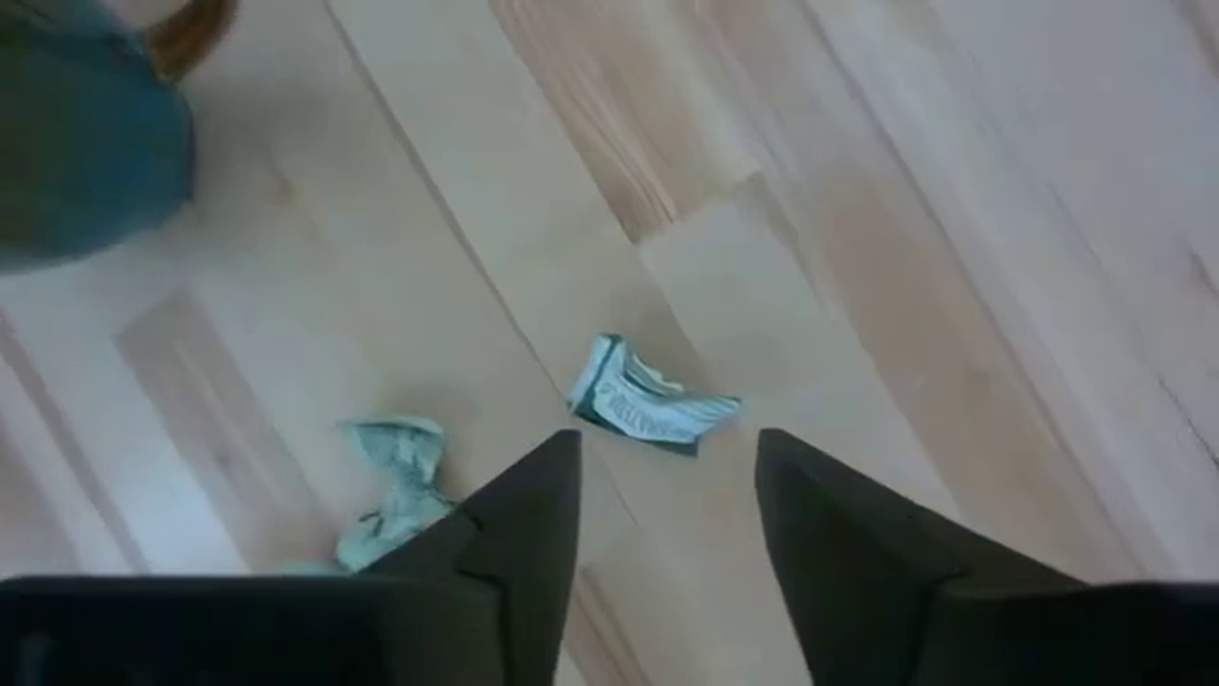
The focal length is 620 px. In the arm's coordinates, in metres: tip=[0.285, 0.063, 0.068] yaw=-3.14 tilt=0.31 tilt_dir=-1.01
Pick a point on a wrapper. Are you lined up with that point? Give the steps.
Wrapper: at (648, 399)
Spot straight below the gripper: (690, 382)
Gap right in the picture ≈ -0.012 m
Gap up in the picture ≈ -0.004 m
Picture right, in the arm's axes = (cos(yaw), sin(yaw)) = (cos(-3.14), sin(-3.14)) = (-1.000, -0.002)
Picture up, in the arm's axes = (-sin(yaw), cos(yaw)) = (0.002, -1.000)
Move = gap right × picture right + gap up × picture up = -0.012 × (-1.000, -0.002) + (-0.004) × (0.002, -1.000) = (0.012, 0.004) m
Target = tip + move = (0.285, 0.063) + (0.012, 0.004) = (0.297, 0.067) m
Distance to move = √(0.012² + 0.004²) = 0.013 m
Lined up (within 0.02 m)? 0.013 < 0.02, so yes
